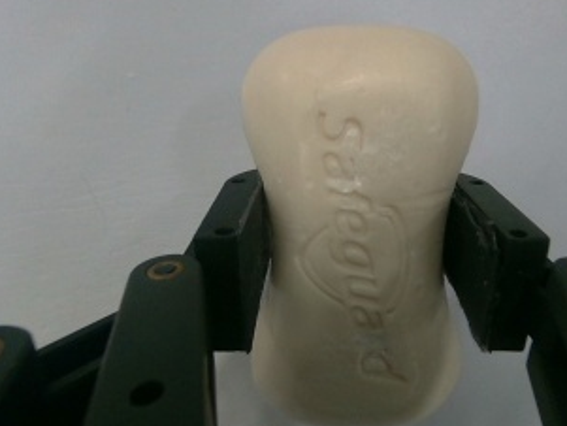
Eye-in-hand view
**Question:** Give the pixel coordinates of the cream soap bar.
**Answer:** (x=362, y=221)

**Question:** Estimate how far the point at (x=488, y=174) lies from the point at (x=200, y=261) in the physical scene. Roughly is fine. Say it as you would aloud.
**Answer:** ninety-two millimetres

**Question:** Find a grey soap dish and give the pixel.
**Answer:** grey soap dish not visible

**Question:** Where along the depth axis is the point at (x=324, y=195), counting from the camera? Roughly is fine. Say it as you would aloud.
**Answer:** eighty-one millimetres

